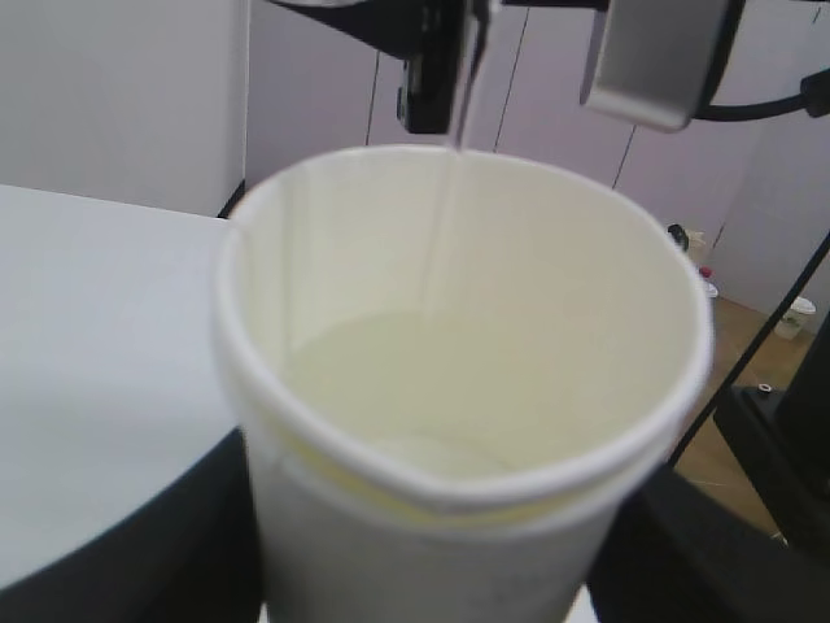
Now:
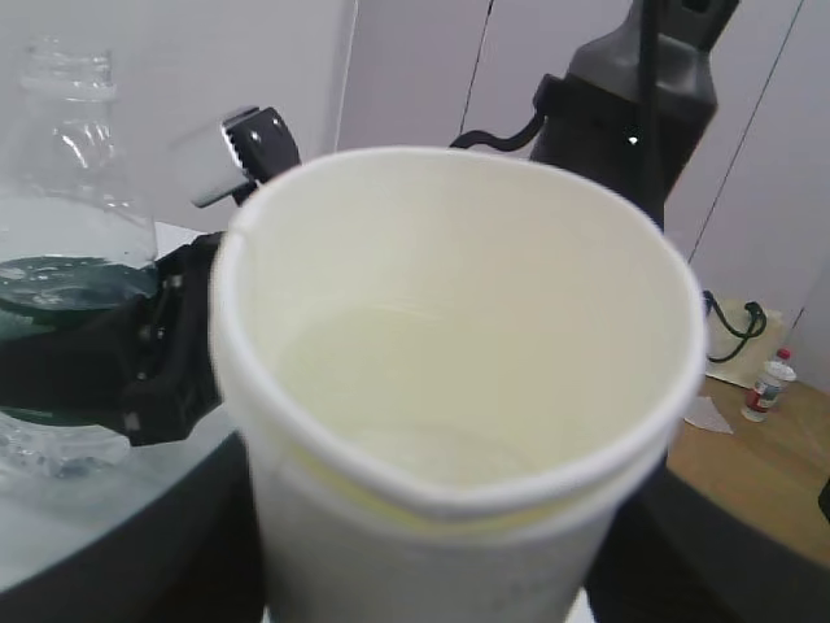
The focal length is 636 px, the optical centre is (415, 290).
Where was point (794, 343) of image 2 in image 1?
[715, 261]
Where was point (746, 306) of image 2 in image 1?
[669, 229]
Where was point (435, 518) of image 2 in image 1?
moved
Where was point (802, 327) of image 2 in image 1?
[722, 245]
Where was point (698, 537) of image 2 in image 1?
on the gripper
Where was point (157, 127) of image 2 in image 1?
[27, 81]
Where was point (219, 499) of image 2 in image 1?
on the gripper
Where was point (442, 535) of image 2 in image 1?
moved
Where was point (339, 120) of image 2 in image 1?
[247, 63]
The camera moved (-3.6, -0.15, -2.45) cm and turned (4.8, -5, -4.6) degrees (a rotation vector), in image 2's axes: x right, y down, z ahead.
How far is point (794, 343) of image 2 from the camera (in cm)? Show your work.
Same point in image 1: (715, 261)
Lens distortion: small
With the camera's turn undone = (715, 261) rotated by (-4.8, 5, 4.6) degrees = (786, 342)
Disparity in x = 786 − 794 = -8 px, too small to triangulate
Depth by eye ≈ 221.7 cm
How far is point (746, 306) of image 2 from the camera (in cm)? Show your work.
Same point in image 1: (669, 229)
Lens distortion: small
With the camera's turn undone = (669, 229) rotated by (-4.8, 5, 4.6) degrees = (737, 305)
Disparity in x = 737 − 746 = -9 px, too small to triangulate
Depth by eye ≈ 217.7 cm
